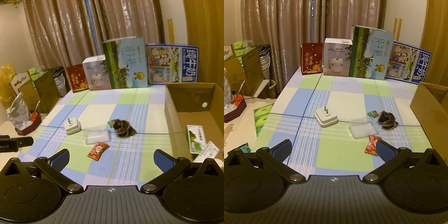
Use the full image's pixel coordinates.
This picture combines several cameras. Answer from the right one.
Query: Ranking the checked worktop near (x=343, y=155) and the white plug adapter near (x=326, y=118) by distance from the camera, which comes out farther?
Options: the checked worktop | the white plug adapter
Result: the white plug adapter
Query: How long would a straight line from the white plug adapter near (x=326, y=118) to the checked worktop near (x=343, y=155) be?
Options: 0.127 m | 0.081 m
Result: 0.127 m
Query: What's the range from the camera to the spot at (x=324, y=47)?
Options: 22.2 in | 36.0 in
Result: 22.2 in
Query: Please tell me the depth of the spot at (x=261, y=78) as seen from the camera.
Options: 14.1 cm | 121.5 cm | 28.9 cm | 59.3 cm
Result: 121.5 cm
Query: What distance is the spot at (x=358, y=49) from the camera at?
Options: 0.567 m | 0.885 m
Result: 0.567 m
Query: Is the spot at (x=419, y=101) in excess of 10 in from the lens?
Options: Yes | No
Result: Yes
